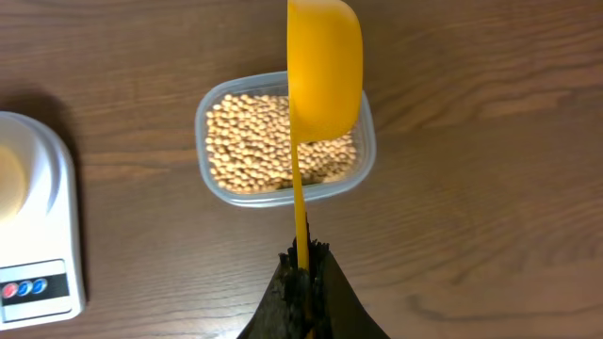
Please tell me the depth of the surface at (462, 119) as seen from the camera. Somewhere near 14.4 inches.
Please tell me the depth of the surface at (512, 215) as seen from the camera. Somewhere near 13.8 inches.
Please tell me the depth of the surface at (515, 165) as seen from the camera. Somewhere near 14.2 inches.
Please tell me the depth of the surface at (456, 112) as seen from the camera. Somewhere near 14.4 inches.
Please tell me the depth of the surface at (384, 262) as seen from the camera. Somewhere near 13.4 inches.
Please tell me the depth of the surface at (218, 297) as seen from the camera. Somewhere near 12.9 inches.
